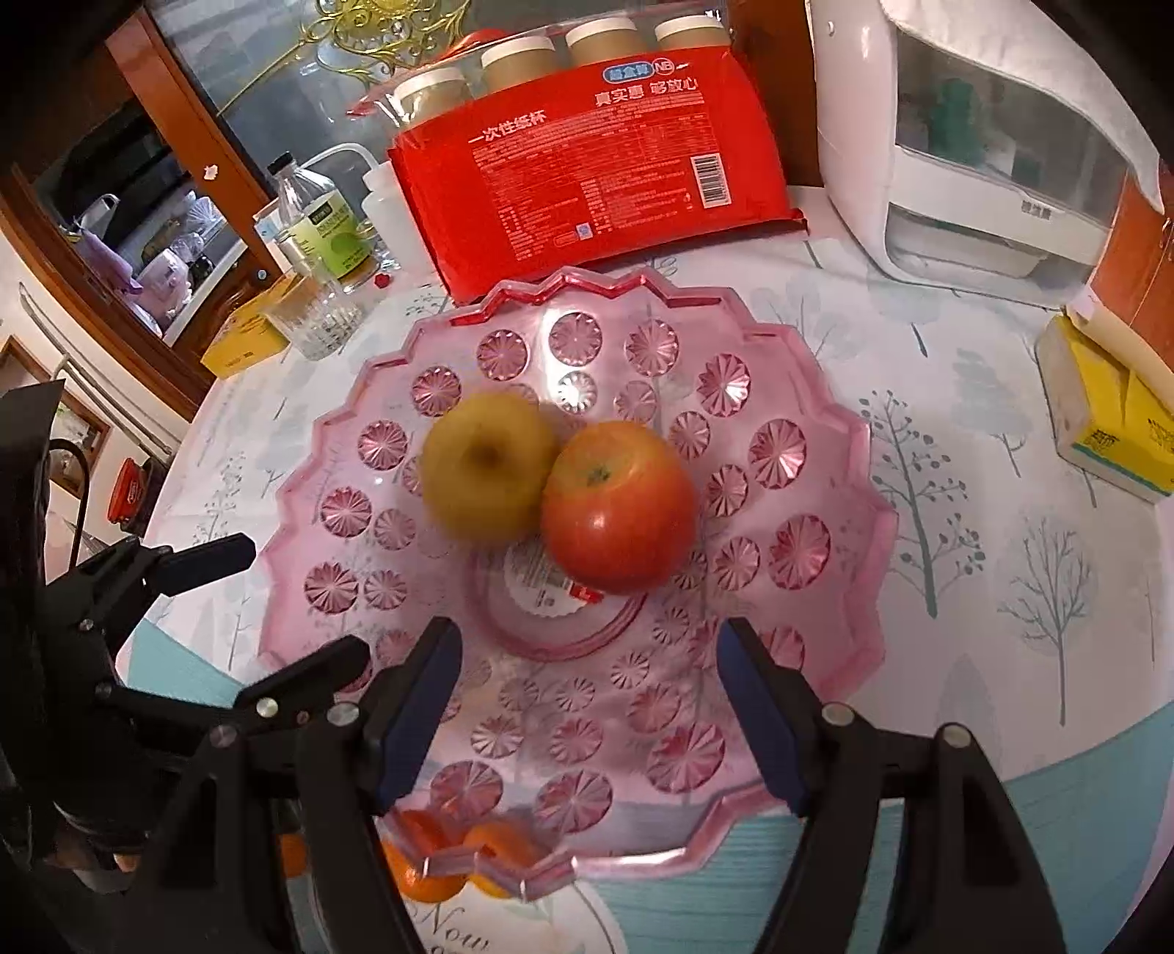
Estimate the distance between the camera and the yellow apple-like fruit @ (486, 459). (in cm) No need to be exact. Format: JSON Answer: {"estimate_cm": 19}
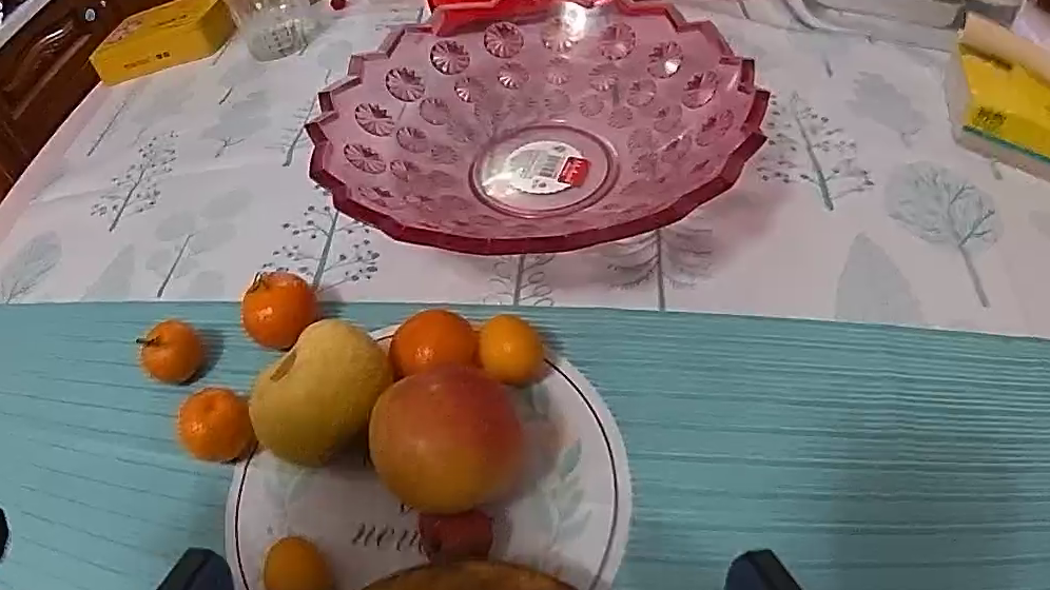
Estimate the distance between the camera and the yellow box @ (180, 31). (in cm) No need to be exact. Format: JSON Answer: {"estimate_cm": 60}
